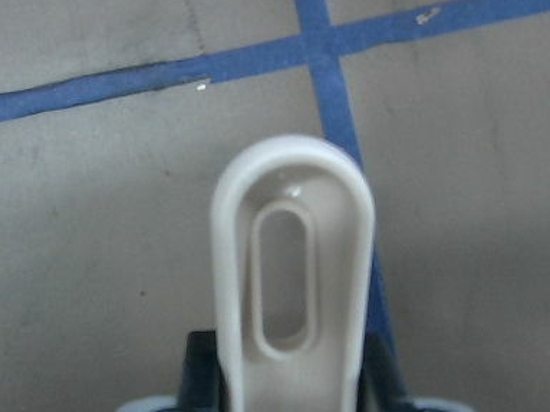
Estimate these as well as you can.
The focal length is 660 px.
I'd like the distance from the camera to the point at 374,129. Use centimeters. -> 21.6 centimeters
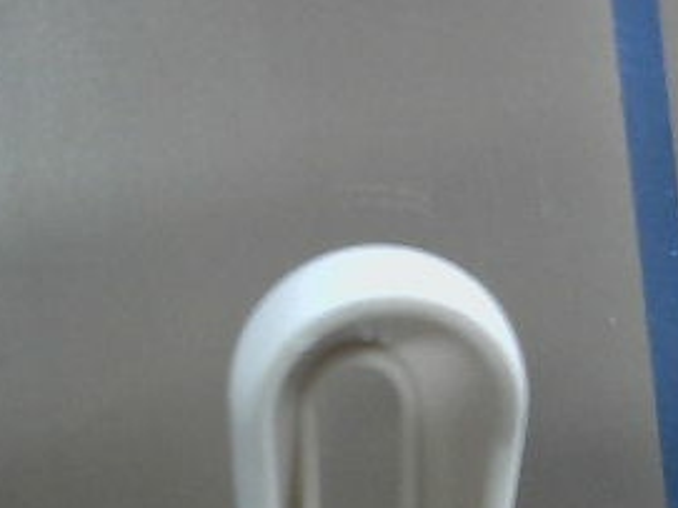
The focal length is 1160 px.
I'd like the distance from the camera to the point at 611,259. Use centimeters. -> 23.6 centimeters
